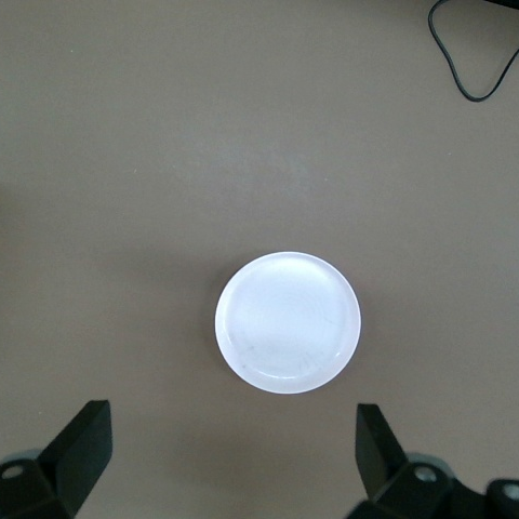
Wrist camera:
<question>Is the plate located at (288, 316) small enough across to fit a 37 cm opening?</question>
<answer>Yes.</answer>
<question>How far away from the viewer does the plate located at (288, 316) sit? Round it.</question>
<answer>About 54 cm.</answer>
